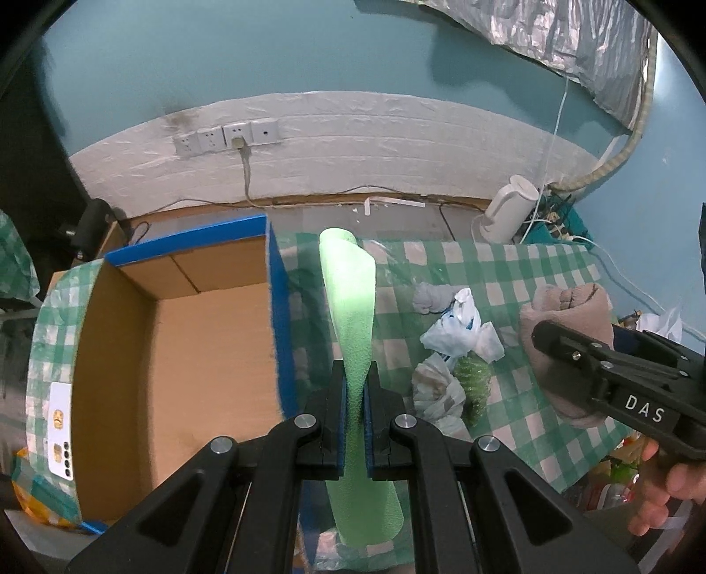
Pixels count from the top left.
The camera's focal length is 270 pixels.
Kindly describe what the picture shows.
The picture shows black gripper arms over a green-and-white checked tablecloth, with an open cardboard box on the left, crumpled plastic bags and a white jug on the right, and a blue wall with power sockets behind.
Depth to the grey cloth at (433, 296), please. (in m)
about 0.314 metres
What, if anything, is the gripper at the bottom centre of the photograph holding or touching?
It is holding a long strip of light green material that resembles fabric.
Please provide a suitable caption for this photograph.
A wide-angle view from a gripper above a cluttered table with a checked cloth.
